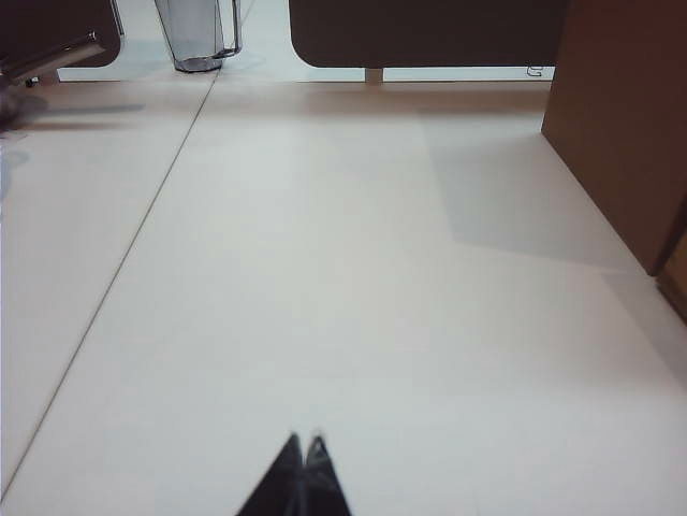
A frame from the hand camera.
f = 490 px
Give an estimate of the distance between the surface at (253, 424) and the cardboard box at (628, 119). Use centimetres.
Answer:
32.2 cm or so.
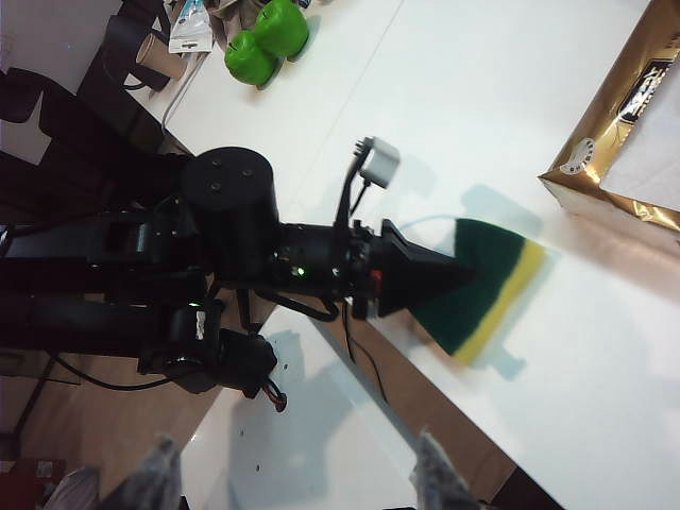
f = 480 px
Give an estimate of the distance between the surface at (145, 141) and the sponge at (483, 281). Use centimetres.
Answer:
355.6 cm or so.
